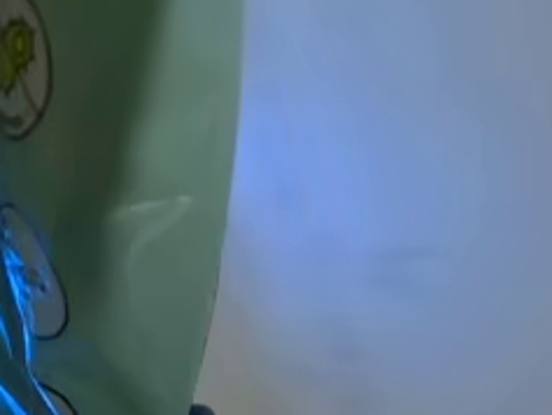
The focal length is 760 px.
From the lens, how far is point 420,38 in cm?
16.4

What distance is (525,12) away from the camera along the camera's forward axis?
158 mm

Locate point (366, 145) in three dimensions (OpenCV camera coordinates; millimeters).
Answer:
(20, -14, 180)

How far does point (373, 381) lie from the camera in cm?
22.1

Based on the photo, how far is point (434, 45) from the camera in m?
0.164

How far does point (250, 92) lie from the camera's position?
6.94 inches

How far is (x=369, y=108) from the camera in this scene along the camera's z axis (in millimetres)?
175

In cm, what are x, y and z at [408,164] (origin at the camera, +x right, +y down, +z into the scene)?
(2.9, -1.0, 18.1)

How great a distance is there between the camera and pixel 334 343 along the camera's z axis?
21.5 cm

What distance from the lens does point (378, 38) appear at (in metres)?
0.165

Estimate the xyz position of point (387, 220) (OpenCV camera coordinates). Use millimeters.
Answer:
(26, 3, 190)

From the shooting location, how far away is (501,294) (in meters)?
0.197

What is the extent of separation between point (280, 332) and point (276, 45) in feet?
0.278
